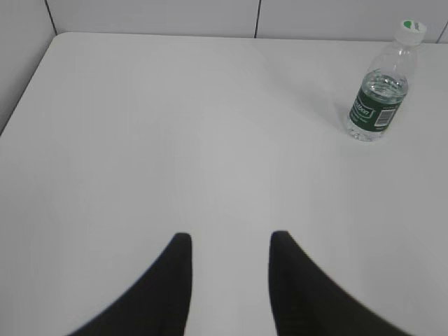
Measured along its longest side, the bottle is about 7 inches.
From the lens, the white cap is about 17 inches away.
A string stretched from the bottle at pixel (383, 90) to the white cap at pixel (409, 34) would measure 3 inches.
